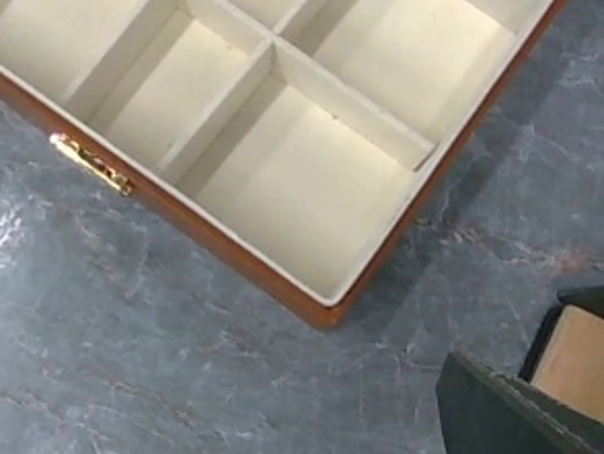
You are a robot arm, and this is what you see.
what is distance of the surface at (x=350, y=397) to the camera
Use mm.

358 mm.

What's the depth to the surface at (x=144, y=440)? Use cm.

Somewhere near 35 cm.

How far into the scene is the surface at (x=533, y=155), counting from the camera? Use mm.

Looks like 384 mm.

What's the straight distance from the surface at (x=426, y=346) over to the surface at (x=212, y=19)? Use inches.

Looks like 7 in.

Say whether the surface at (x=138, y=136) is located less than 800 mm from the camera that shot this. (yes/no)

yes

